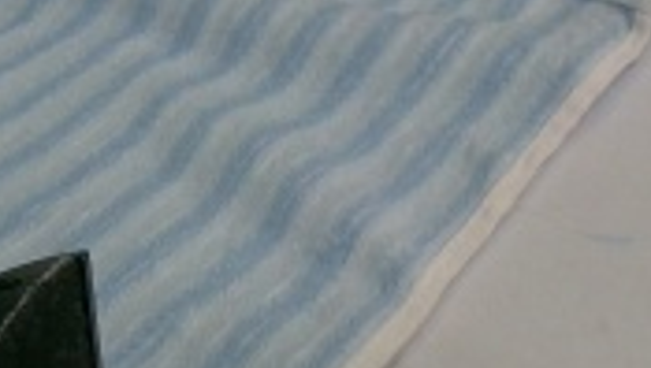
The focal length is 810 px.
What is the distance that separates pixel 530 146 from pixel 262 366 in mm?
103

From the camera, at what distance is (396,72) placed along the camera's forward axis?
0.846 feet

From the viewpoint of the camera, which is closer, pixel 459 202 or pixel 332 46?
pixel 459 202

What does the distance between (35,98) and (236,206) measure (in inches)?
3.16

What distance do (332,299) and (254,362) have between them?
0.026 meters

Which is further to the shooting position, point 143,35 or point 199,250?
point 143,35

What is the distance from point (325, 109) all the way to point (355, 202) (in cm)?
4.0

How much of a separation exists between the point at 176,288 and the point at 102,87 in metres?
0.086

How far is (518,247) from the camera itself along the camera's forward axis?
8.12 inches

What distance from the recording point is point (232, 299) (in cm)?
19.6

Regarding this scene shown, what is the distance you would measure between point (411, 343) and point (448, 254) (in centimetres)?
2.9

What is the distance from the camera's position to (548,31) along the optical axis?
271mm

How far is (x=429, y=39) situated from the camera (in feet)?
0.883

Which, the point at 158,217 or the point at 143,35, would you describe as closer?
the point at 158,217

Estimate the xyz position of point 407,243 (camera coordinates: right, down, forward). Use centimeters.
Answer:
(2.1, 1.6, 20.8)

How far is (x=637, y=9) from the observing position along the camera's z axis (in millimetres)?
279

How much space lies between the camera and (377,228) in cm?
21.2

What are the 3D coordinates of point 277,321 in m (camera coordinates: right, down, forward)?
(-0.011, 0.033, 0.191)

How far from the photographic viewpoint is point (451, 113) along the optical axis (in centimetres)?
24.4

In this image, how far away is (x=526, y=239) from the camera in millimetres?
208

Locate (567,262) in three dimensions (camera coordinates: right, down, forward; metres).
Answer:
(0.061, 0.020, 0.203)
